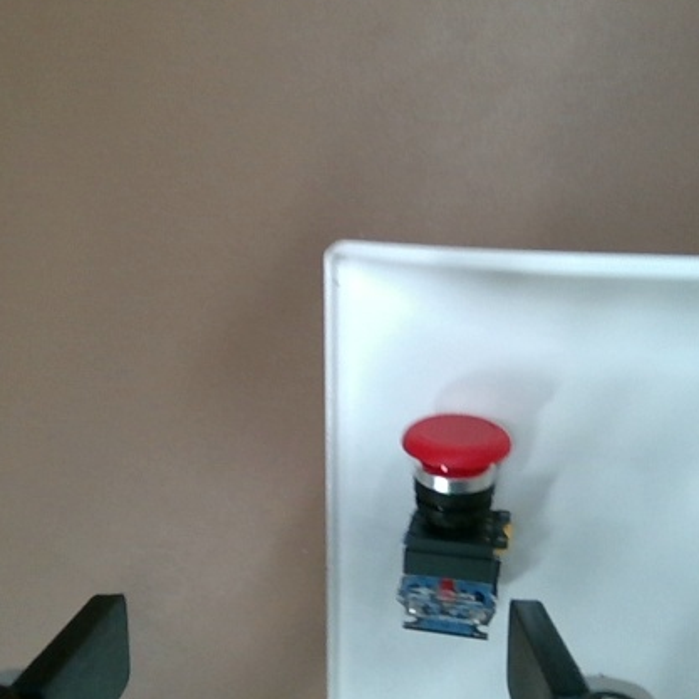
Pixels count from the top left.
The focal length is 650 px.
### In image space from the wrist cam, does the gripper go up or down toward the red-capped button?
up

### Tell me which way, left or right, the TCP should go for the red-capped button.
right

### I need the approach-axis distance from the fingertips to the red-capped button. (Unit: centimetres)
6.6

